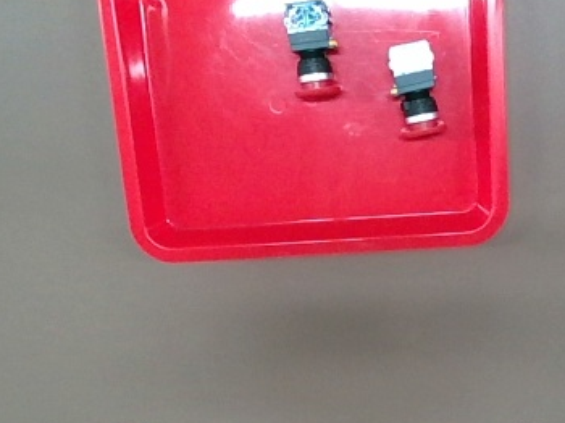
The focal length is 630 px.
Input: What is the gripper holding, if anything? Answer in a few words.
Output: Nothing visible
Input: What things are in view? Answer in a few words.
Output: Red tray, two push-button switches, grey surface
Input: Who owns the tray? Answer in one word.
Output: Unknown
Input: In three-dimensional space, how far apart are the point at [239, 336] and the red tray located at [320, 239] in centimetres? Tell me briefly.
Output: 13.3cm or so.
Input: Give me the depth of the red tray located at [320, 239]. Give it in centimetres. Tell me briefly.
Output: Close to 55.1cm.
Input: Distance of the point at [131, 0] from the lens in centimetres? Answer in a sentence.
Output: The depth is 55.5cm.
